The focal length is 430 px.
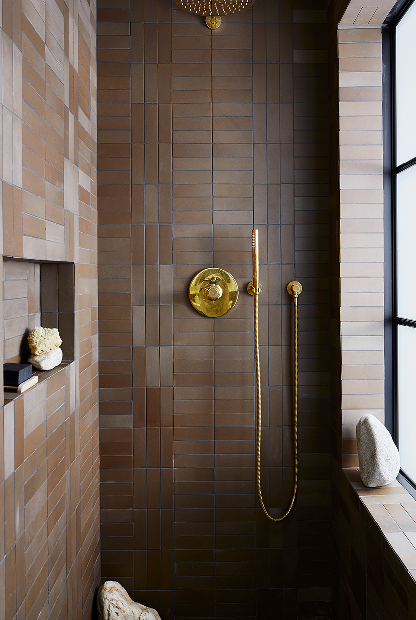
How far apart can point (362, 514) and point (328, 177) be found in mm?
1296

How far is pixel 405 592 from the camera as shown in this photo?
113cm

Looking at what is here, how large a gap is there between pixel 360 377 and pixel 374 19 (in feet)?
4.40

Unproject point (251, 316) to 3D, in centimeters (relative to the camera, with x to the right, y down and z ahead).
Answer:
(19, 3, 182)

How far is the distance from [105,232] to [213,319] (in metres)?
0.59

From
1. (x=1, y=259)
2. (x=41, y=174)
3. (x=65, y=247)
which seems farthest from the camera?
(x=65, y=247)

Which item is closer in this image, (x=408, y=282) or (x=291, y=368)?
(x=408, y=282)

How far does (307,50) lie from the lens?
1.76 meters

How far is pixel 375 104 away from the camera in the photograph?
1.60 m

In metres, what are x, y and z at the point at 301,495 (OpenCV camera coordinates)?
(0.40, 0.79, 1.84)

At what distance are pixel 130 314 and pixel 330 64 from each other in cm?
133

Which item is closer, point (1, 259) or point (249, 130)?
point (1, 259)

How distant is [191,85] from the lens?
177 cm

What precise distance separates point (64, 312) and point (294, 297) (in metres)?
0.91

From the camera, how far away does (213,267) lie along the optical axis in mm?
1810

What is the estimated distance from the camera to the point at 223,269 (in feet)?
5.94

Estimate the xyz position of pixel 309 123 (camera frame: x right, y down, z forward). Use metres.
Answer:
(0.43, -0.78, 1.78)

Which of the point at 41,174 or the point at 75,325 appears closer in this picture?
the point at 41,174

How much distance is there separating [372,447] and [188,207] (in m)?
1.15

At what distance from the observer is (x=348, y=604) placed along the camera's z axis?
1.64 m

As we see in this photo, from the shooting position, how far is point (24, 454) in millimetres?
1096

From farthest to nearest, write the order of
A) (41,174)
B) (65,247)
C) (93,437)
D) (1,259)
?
1. (93,437)
2. (65,247)
3. (41,174)
4. (1,259)

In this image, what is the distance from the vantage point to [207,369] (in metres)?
1.83
